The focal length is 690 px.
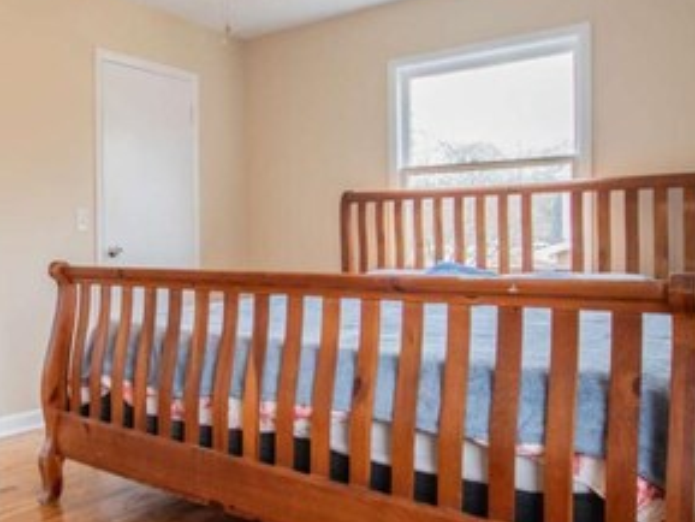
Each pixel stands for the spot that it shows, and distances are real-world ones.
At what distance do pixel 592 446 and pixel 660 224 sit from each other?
222 cm

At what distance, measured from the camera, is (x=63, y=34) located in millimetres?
3575

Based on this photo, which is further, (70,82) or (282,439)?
(70,82)

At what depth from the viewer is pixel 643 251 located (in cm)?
372

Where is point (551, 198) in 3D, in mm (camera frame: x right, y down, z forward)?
(1005, -329, 3922)

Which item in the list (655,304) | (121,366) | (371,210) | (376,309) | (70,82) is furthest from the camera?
(371,210)

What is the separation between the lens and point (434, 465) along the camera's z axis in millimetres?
1839

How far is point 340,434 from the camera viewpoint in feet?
6.46

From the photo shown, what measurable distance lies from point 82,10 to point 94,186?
1.01 metres

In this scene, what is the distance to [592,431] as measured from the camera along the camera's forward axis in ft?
5.53

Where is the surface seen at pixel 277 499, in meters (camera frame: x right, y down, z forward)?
(-0.21, 0.69, 2.01)

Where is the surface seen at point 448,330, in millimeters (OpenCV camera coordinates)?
(224, 167, 1775)

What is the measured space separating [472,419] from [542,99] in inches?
107

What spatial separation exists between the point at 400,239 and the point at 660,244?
4.18ft

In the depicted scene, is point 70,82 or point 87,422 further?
point 70,82

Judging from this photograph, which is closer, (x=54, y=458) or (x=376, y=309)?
(x=376, y=309)

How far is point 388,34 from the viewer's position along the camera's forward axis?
14.6ft

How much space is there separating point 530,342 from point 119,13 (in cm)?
315

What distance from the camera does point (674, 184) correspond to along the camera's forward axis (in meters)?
3.62

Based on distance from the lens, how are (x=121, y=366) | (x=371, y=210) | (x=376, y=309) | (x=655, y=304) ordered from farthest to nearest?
(x=371, y=210)
(x=121, y=366)
(x=376, y=309)
(x=655, y=304)

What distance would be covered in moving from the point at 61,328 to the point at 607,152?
285 cm

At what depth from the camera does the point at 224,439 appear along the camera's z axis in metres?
2.12

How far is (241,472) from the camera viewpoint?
207 cm
